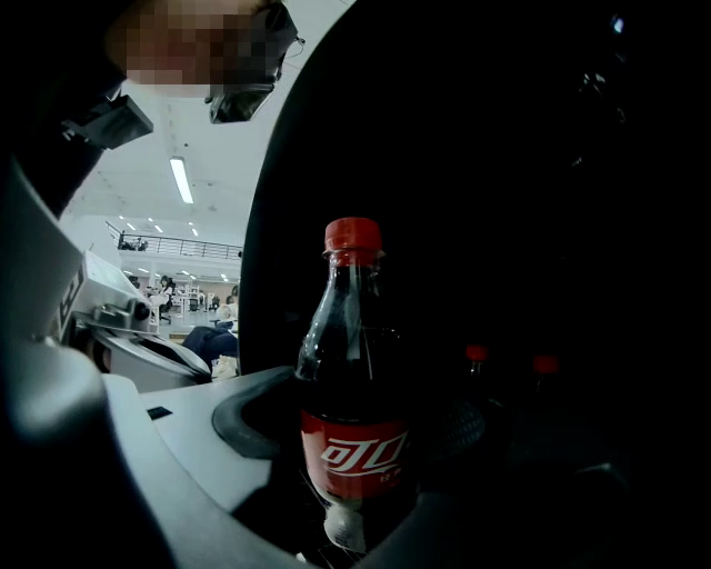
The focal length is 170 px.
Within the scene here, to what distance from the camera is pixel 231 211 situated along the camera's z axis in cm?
290.9

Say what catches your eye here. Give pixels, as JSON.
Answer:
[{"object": "soda bottle", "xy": [353, 427]}]

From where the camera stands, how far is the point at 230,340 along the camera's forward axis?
1273 millimetres

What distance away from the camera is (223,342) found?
4.040ft

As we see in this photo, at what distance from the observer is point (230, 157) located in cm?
165.4

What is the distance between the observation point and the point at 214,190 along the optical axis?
7.230ft

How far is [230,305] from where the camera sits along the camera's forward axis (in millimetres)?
2157

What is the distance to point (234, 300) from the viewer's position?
223.6 cm

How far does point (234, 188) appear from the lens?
2290mm
